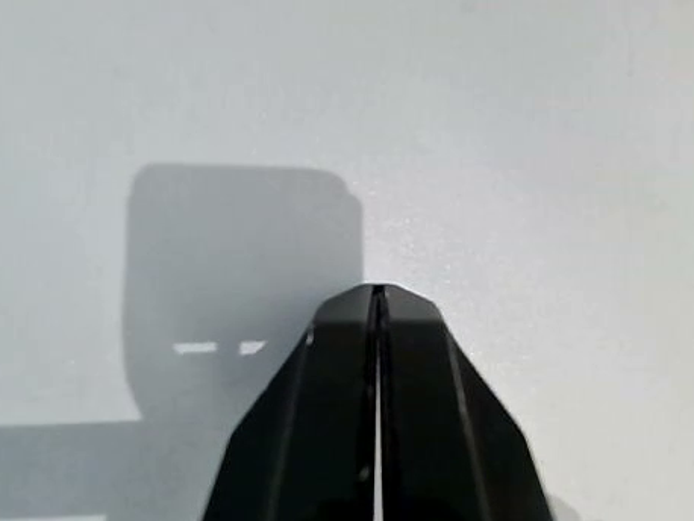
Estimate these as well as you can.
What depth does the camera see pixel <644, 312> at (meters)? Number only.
0.105

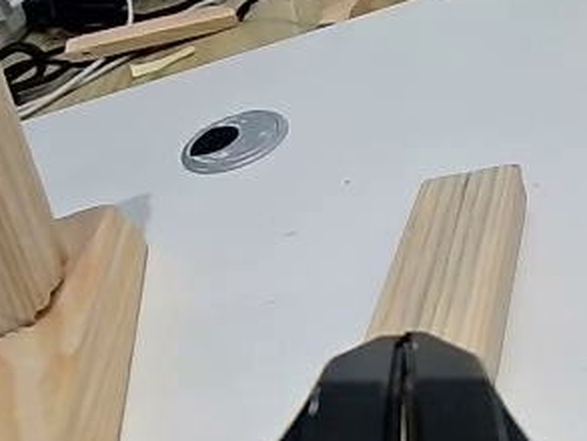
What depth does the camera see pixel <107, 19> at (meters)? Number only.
0.646

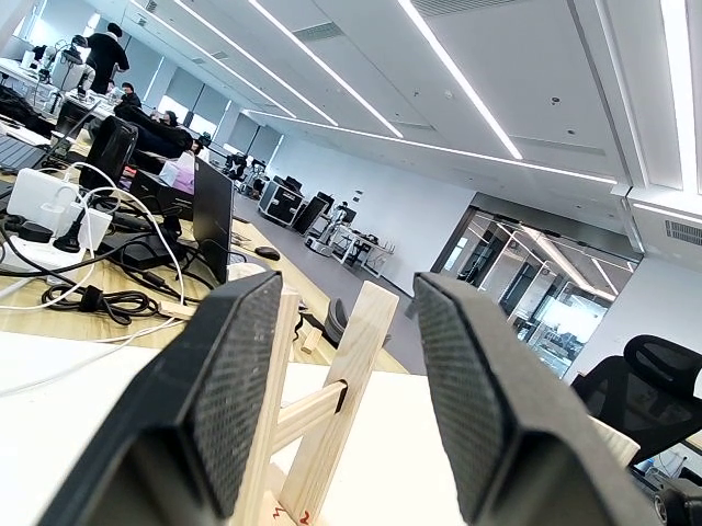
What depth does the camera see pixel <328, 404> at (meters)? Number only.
0.251

